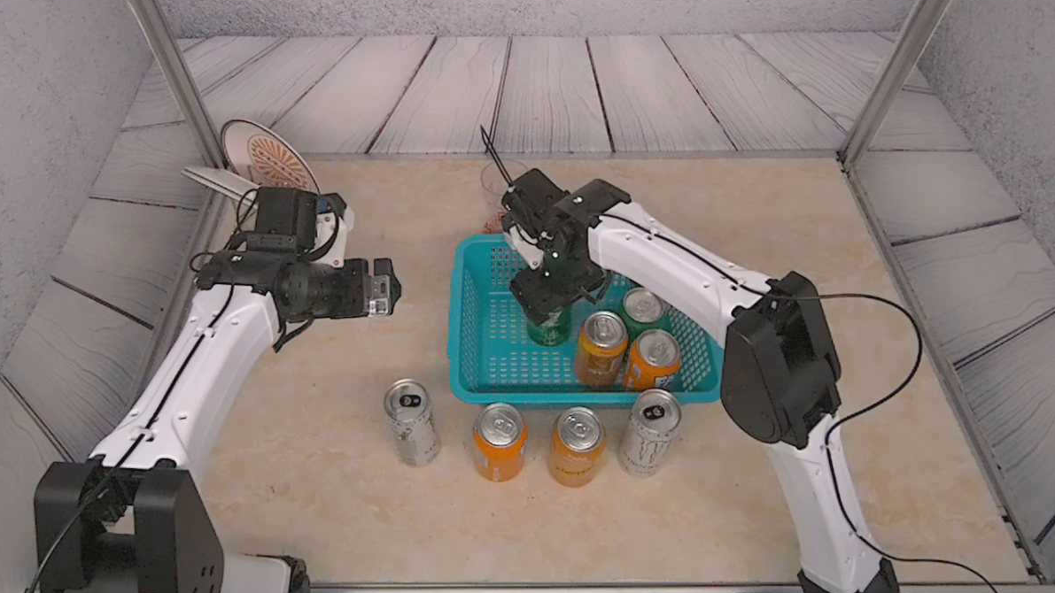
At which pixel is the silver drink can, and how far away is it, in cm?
(407, 402), 77.8 cm
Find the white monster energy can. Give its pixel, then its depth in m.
(651, 428), 0.762 m
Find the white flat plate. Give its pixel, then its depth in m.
(220, 183), 0.920 m
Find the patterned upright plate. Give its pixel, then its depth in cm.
(252, 151), 105.9 cm
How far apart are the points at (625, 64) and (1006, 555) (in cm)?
82.9
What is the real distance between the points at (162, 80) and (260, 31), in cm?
18.6
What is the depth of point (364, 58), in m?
1.105
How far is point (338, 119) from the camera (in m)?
1.206
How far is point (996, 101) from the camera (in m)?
0.916
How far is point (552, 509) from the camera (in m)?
0.839
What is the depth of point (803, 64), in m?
1.117
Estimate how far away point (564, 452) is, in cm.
77.5
